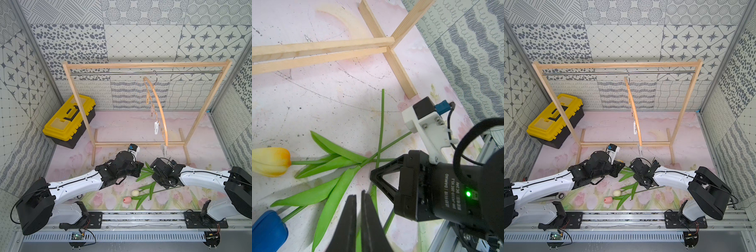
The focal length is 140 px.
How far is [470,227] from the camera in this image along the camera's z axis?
5.81 inches

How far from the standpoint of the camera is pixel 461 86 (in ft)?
1.973

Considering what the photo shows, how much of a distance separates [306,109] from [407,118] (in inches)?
6.34

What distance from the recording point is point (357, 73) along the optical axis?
0.992 ft

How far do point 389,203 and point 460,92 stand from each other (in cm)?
53.1

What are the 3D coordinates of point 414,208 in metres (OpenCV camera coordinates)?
(0.034, 0.074, 0.145)

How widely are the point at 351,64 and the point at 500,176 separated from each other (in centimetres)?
29.2

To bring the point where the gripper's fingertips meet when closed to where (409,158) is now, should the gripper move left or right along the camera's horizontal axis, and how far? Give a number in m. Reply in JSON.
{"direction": "right", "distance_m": 0.047}

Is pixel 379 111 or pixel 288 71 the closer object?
pixel 288 71

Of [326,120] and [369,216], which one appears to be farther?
[326,120]

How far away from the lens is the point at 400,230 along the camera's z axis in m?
0.253

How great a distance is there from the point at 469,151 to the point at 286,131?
0.494 metres

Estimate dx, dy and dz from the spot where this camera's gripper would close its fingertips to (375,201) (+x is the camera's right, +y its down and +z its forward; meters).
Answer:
(0.007, 0.069, 0.143)

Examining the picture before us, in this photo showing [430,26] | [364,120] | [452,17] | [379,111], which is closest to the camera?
[364,120]

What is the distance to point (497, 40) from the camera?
49.0cm

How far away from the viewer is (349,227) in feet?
0.217

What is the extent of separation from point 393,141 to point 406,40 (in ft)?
1.108

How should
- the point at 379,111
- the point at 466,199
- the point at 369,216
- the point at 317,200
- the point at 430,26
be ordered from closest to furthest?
the point at 369,216
the point at 466,199
the point at 317,200
the point at 379,111
the point at 430,26

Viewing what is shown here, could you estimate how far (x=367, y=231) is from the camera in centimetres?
6.7

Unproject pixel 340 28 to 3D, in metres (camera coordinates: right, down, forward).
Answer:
(-0.087, -0.211, 0.314)

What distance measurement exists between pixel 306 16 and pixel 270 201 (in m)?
0.317

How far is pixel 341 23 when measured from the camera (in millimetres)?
320

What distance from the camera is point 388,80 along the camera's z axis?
1.172ft

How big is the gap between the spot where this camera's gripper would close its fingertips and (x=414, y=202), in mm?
73

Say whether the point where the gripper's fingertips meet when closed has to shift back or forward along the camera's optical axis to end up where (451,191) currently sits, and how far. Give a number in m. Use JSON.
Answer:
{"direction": "forward", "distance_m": 0.056}

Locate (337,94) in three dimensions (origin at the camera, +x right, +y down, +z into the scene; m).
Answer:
(-0.076, -0.056, 0.259)

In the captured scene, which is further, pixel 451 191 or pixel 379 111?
pixel 379 111
